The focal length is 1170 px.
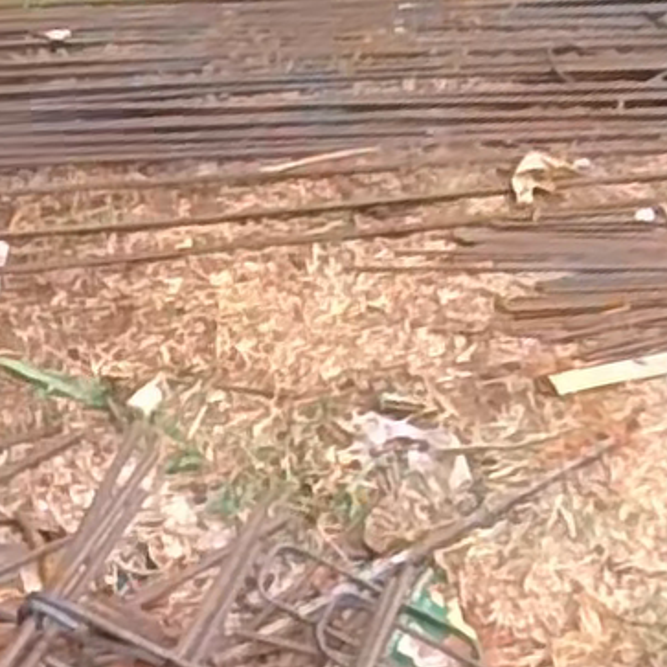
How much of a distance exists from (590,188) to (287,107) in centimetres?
58.0

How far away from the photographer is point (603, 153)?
2.34m

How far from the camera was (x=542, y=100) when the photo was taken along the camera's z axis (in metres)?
2.48

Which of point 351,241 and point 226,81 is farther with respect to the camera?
point 226,81

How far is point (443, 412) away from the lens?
155.3cm

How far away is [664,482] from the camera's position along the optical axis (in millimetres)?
1522

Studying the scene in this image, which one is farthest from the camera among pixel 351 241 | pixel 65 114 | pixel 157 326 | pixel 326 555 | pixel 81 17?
pixel 81 17

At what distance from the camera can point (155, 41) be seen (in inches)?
95.59

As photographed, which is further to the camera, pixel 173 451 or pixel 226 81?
pixel 226 81

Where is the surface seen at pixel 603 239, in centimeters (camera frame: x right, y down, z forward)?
(44.4, -15.2, 206.5)

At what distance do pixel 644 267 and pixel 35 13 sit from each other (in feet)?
4.41

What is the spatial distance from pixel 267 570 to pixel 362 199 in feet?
2.95

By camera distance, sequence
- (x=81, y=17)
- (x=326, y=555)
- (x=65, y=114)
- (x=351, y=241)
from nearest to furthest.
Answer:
(x=326, y=555)
(x=351, y=241)
(x=65, y=114)
(x=81, y=17)

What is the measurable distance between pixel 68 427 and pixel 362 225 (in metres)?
0.70

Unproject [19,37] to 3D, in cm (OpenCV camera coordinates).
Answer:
(-63.0, -59.2, 234.8)

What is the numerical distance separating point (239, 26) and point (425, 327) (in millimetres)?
1116

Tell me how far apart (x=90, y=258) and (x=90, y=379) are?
0.959ft

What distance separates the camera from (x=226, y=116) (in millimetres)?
2234

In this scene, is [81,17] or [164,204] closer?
[164,204]

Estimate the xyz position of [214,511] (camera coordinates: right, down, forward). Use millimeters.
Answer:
(-142, 212, 1384)

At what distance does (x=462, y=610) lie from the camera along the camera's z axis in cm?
132.2

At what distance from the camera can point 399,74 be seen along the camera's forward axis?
2.49 metres

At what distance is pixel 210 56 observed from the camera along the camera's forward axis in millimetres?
2412
